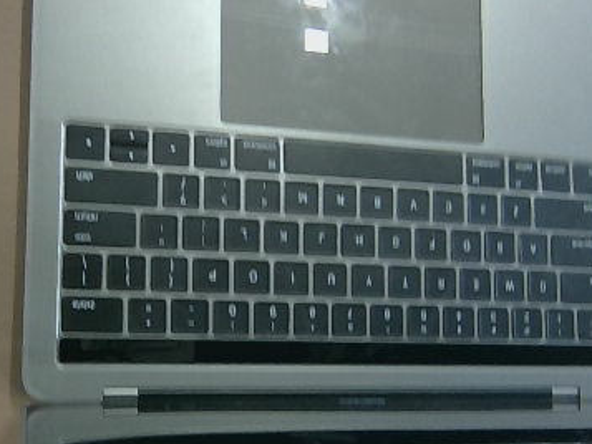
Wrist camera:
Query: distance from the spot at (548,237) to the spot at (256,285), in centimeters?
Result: 15.8cm.
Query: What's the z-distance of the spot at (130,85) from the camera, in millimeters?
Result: 345mm.
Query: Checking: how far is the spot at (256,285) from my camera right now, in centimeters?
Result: 35.0cm.
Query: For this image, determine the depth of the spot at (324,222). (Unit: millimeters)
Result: 366mm.
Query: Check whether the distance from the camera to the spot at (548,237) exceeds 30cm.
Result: Yep.
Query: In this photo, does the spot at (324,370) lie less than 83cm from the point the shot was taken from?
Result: Yep.
